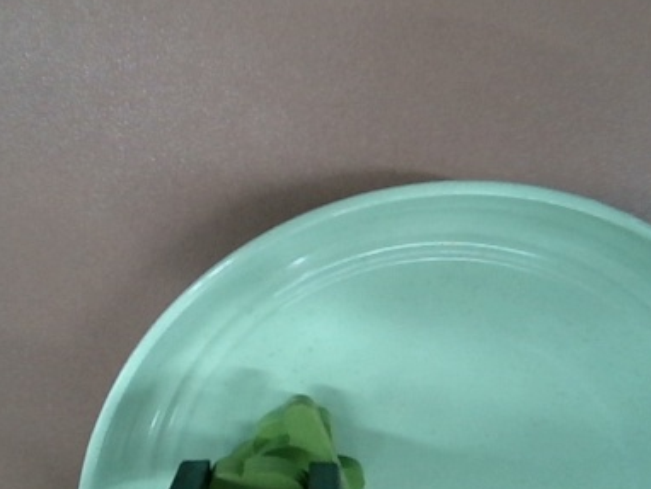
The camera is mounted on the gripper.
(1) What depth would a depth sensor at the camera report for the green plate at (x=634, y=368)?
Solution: 187 mm.
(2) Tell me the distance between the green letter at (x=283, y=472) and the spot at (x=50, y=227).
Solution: 98 mm.
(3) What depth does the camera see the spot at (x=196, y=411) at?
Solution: 185 mm.
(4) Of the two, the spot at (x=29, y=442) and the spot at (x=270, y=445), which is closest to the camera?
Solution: The spot at (x=270, y=445).
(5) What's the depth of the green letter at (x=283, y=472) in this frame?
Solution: 148 mm.
